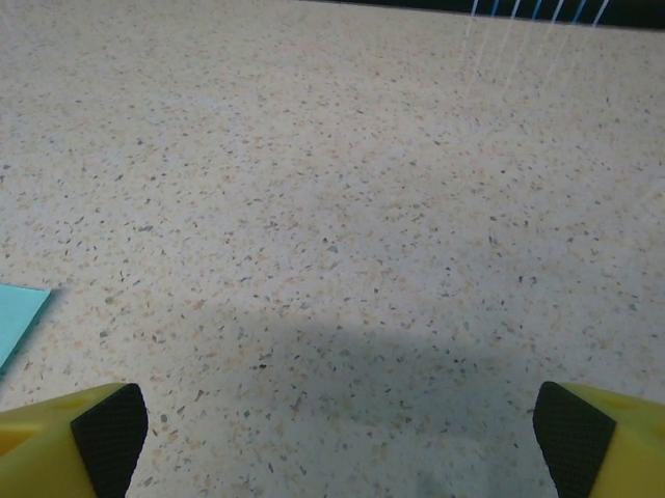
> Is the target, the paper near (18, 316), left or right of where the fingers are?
left
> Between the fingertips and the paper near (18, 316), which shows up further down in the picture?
the fingertips
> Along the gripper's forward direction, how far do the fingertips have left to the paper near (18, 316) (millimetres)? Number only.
85
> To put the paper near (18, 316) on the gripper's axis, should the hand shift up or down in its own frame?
down
